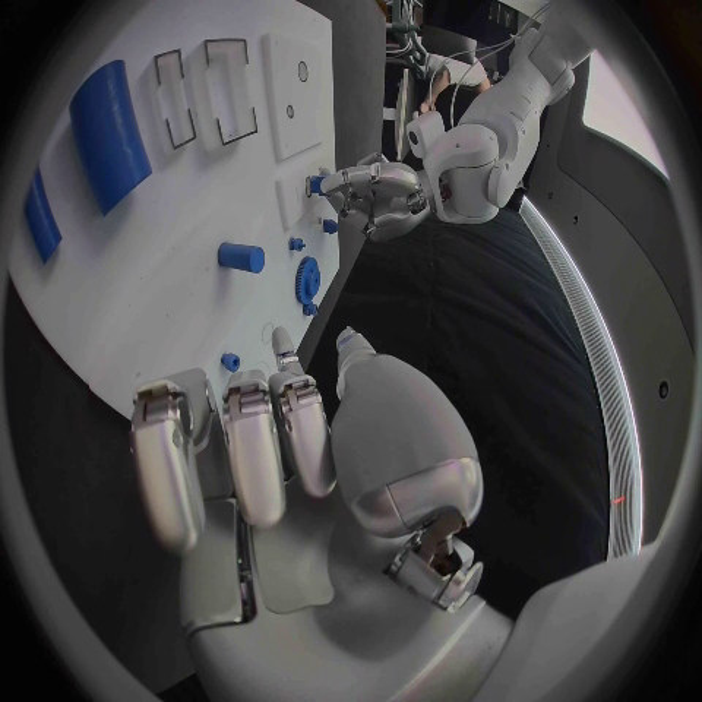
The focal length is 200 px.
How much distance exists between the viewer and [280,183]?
0.181 metres

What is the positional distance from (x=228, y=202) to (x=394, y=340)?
2.426ft

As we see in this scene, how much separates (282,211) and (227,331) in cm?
12.9

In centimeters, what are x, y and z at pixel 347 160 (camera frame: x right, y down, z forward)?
(0.2, -31.8, 33.9)

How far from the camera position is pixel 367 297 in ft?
2.989

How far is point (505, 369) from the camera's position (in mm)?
746

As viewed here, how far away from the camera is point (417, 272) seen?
102.8 cm

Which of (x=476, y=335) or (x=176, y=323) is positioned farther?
(x=476, y=335)

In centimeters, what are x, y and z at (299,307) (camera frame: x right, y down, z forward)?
(-7.7, -5.5, 30.9)

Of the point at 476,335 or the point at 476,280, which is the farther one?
the point at 476,280

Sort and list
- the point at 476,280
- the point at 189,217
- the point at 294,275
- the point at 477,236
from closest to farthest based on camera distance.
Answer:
the point at 189,217, the point at 294,275, the point at 476,280, the point at 477,236

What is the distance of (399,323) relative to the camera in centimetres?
84.6

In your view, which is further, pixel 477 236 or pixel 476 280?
pixel 477 236

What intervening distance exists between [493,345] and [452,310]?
25.3 centimetres

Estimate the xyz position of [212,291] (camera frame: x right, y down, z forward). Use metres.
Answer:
(-0.107, -0.038, 0.134)

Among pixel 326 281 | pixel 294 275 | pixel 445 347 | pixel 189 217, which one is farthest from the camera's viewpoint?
pixel 445 347

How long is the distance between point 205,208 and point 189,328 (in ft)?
0.237

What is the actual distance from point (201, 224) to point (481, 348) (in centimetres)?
101.3

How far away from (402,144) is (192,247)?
179.7cm

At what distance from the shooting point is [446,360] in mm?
764

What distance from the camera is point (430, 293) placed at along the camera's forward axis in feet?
3.125

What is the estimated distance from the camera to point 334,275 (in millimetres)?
429

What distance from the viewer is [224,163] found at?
111 mm
